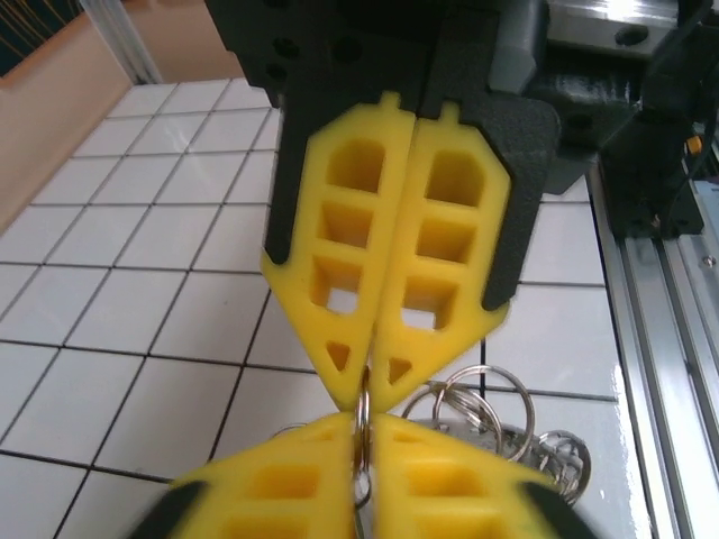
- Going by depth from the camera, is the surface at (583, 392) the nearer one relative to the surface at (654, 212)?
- Yes.
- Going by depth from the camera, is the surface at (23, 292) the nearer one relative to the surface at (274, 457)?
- No.
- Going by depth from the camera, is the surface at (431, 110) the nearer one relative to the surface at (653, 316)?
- Yes.
